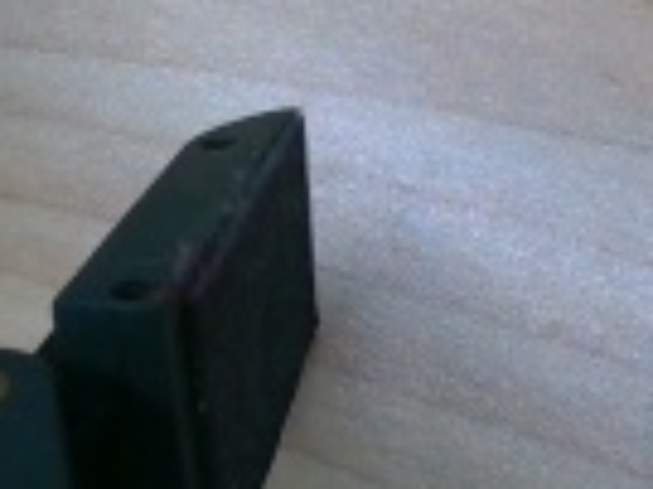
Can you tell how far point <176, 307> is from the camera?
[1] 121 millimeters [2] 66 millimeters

2

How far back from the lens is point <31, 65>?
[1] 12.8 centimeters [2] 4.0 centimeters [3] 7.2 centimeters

1

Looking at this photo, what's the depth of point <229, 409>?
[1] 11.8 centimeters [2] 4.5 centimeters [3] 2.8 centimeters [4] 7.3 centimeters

4

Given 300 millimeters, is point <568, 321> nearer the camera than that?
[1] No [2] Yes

2

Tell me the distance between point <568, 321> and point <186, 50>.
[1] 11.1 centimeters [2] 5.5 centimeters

2

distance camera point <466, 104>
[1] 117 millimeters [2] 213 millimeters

1

